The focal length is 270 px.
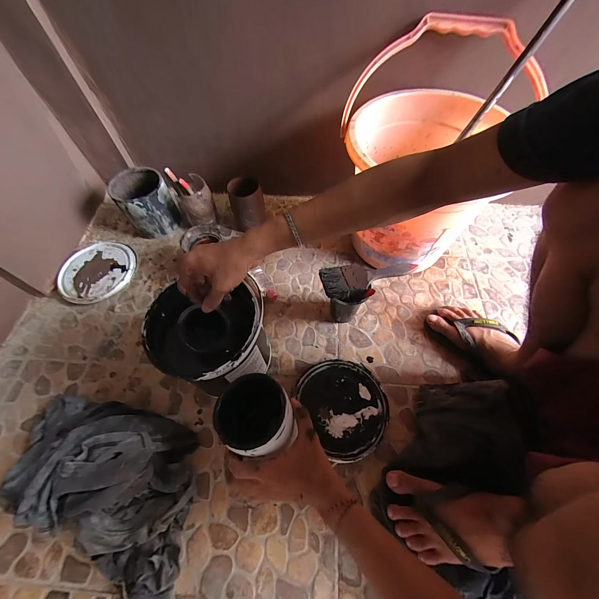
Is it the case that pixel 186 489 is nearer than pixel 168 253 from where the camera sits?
Yes

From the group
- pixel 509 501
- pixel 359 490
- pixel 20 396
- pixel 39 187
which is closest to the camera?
pixel 509 501

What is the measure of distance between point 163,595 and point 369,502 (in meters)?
0.326

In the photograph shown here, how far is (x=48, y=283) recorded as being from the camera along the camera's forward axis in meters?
0.657

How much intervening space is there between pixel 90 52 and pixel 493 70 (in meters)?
0.781

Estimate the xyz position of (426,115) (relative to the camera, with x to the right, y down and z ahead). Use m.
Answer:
(0.267, -0.389, 0.571)

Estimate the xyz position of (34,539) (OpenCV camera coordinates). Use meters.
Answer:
(-0.420, 0.380, 0.443)

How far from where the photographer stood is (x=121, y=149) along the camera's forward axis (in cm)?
72.3

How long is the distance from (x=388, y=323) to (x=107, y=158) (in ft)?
2.777

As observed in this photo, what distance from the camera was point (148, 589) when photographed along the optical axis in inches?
15.70

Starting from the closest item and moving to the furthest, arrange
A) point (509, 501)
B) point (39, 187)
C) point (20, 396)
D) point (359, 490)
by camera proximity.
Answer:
1. point (509, 501)
2. point (359, 490)
3. point (20, 396)
4. point (39, 187)

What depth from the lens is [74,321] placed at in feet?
2.078

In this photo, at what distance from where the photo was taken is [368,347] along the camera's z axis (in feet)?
1.925

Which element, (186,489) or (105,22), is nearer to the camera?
(186,489)

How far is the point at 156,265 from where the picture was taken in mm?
713

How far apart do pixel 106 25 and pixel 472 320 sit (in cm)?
89.6

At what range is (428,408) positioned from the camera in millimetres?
476

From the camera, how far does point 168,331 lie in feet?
1.451

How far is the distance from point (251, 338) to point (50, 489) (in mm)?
370

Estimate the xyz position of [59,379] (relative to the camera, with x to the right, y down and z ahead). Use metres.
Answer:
(-0.491, 0.163, 0.566)

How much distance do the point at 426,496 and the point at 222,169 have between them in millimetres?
848

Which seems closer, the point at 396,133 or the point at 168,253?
the point at 396,133

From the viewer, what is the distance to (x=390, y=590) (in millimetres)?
258
